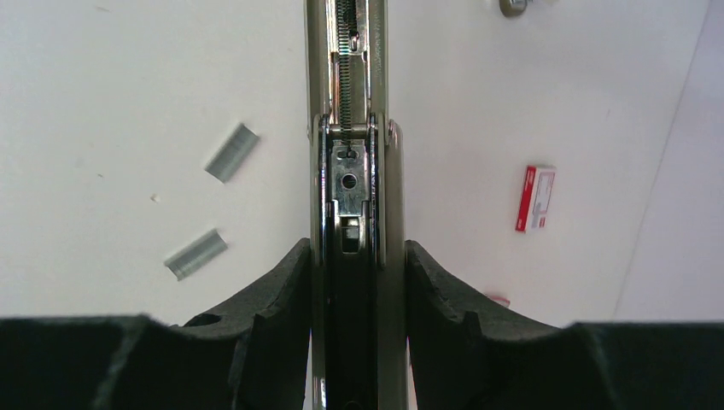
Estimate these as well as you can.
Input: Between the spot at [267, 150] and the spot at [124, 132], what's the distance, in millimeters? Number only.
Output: 77
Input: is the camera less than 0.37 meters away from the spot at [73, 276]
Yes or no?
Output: Yes
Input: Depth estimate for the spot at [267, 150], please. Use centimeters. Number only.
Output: 23.3
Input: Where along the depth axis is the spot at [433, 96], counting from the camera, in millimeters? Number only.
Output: 291
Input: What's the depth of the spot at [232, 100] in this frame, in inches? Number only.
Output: 8.5
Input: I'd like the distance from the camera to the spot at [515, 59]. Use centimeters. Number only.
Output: 32.9
